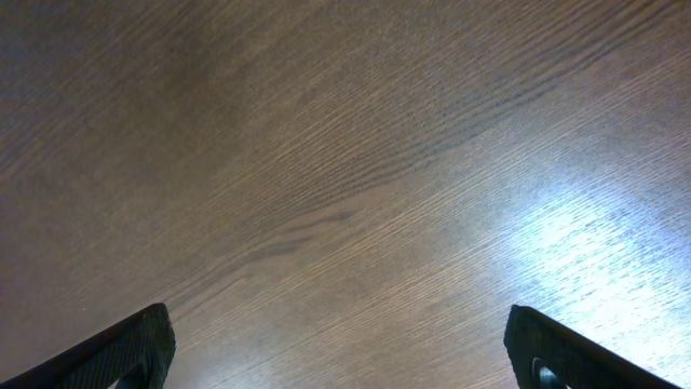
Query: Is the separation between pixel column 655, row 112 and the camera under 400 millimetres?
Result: yep
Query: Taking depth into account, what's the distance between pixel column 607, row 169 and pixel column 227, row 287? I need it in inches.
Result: 12.0
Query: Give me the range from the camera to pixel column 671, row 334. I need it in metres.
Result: 0.268
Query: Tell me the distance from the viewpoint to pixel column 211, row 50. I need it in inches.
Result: 9.9
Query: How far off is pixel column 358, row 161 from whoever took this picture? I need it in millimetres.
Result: 260
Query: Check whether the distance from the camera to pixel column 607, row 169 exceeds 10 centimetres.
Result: yep
